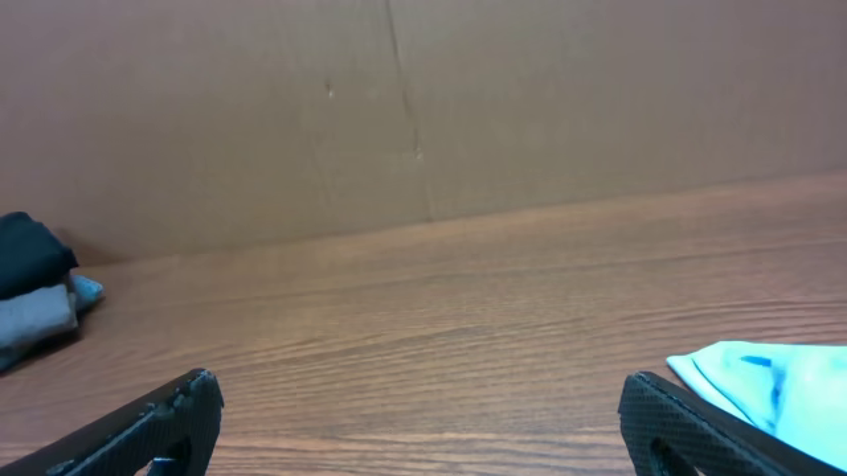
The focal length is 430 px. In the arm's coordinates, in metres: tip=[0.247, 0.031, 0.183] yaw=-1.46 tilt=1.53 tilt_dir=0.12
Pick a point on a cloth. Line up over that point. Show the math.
Cloth: at (801, 389)
Going straight down, the gripper lands: below the image
Gap right in the image: about 0.179 m
Gap up in the image: about 0.100 m
Image right, in the arm's axes = (cos(yaw), sin(yaw)) = (cos(-1.46), sin(-1.46)) = (0.111, -0.994)
Image up, in the arm's axes = (-sin(yaw), cos(yaw)) = (0.994, 0.111)
Move = gap right * image right + gap up * image up = 0.179 * (0.111, -0.994) + 0.100 * (0.994, 0.111) = (0.119, -0.167) m
Target = tip + move = (0.247, 0.031) + (0.119, -0.167) = (0.366, -0.136) m
Length of the move = sqrt(0.119^2 + (-0.167)^2) = 0.205 m
Already lined up (within 0.02 m)? 0.205 >= 0.02, so no
